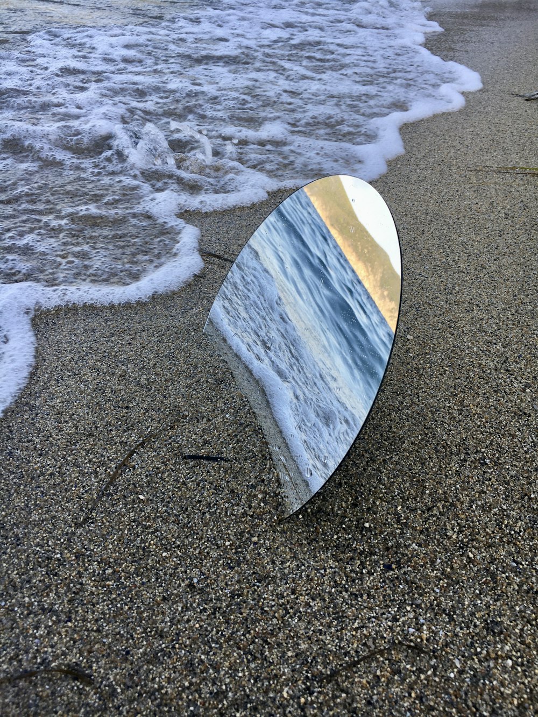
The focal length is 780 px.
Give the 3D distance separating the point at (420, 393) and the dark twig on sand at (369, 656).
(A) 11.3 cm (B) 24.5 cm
B

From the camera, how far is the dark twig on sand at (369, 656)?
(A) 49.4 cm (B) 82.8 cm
A

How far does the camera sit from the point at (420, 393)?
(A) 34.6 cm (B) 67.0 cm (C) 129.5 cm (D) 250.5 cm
B

